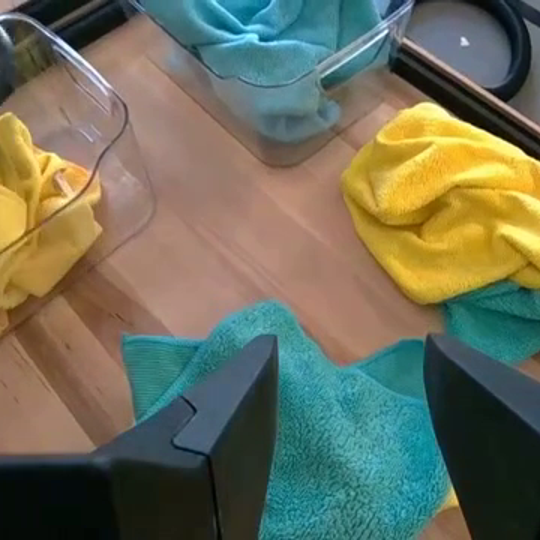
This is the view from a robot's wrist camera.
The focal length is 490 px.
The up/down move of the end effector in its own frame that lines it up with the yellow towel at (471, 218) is 4 centimetres down.
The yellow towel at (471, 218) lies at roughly 36 centimetres from the camera.
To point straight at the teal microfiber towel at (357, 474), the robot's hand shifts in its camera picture down.
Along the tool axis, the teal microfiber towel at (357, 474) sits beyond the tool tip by 12 centimetres.
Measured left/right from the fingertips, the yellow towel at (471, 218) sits 11 centimetres to the right.
